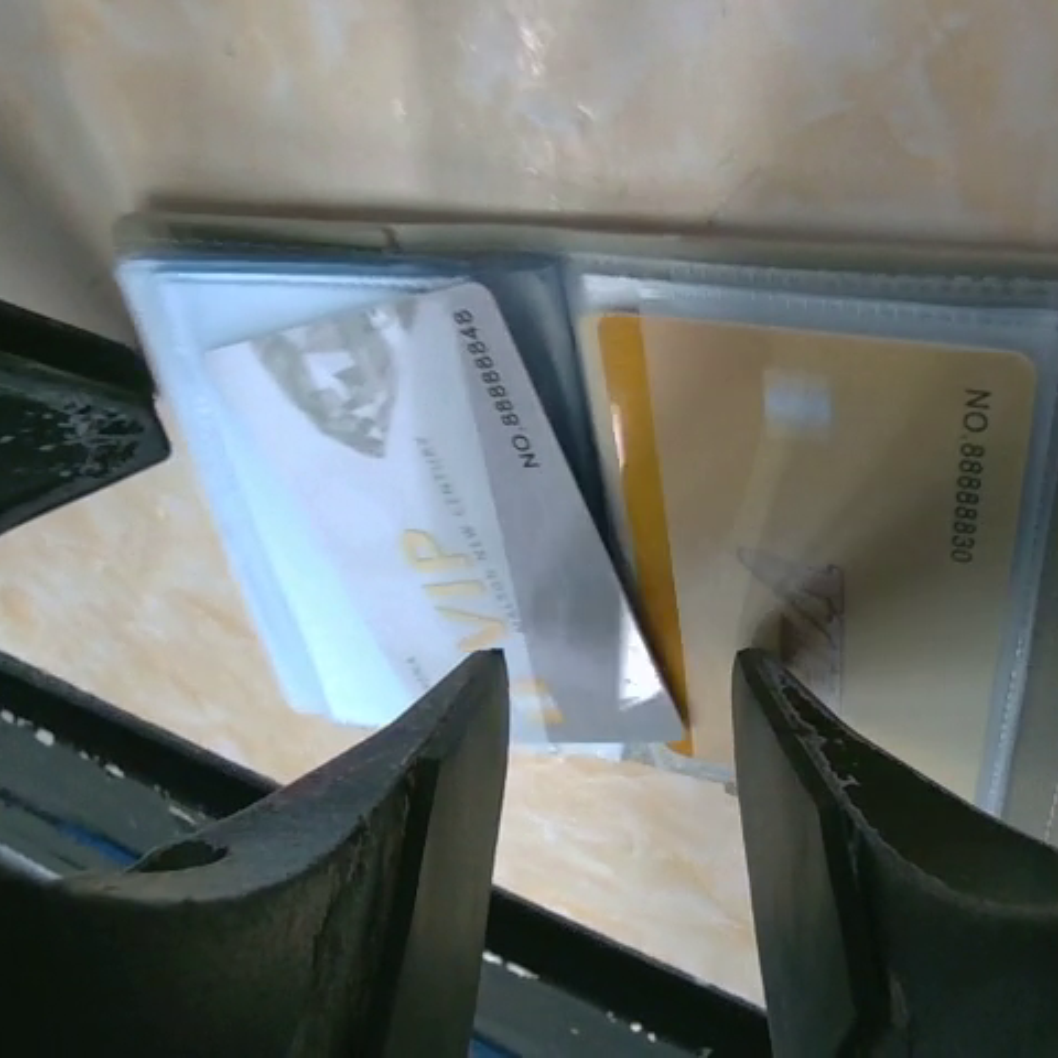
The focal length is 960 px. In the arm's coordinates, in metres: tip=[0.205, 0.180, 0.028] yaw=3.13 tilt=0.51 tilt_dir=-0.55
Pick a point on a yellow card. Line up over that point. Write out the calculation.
Yellow card: at (818, 452)
Going straight down, the gripper lands at: (640, 641)
Offset right in the image ~ 0.025 m
Offset up in the image ~ 0.041 m
Image right, in the arm's axes = (cos(yaw), sin(yaw)) = (cos(3.13), sin(3.13)) = (-1.000, 0.012)
Image up, in the arm's axes = (-sin(yaw), cos(yaw)) = (-0.012, -1.000)
Move = offset right * image right + offset up * image up = 0.025 * (-1.000, 0.012) + 0.041 * (-0.012, -1.000) = (-0.025, -0.041) m
Goal = tip + move = (0.205, 0.180) + (-0.025, -0.041) = (0.180, 0.139) m
Length of the move = sqrt((-0.025)**2 + (-0.041)**2) = 0.048 m
Lined up already (within 0.02 m)? 0.048 >= 0.02, so no
